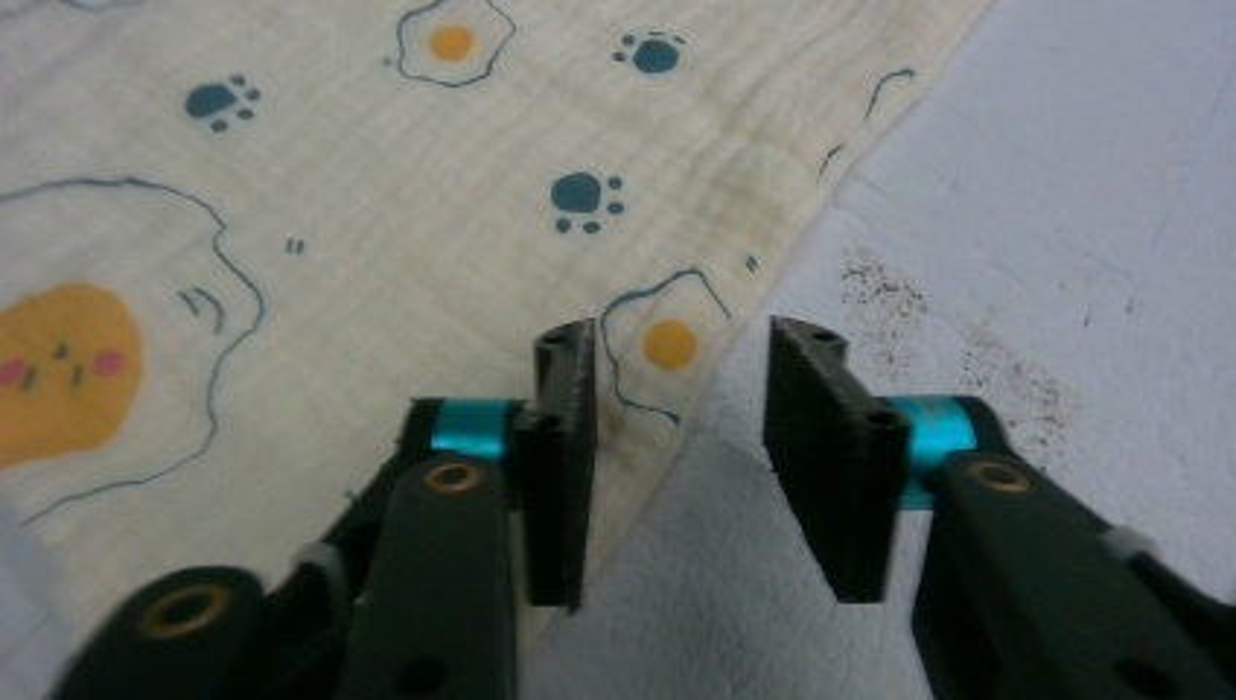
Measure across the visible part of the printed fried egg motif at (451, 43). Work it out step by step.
Actual size ~ 2.5 cm
Endpoints: (400, 43), (505, 43)
Size in the image = 505 - 400 = 105 px
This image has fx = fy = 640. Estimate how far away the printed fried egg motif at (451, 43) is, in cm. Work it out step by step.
Distance from the camera = focal length * actual size / size in the image = 640 * 2.5 / 105 = 15.2 cm
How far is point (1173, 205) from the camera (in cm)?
14.0
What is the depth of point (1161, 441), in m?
0.115
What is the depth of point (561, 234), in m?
0.130
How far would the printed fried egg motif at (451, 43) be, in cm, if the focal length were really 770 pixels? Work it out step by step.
Distance from the camera = focal length * actual size / size in the image = 770 * 2.5 / 105 = 18.3 cm
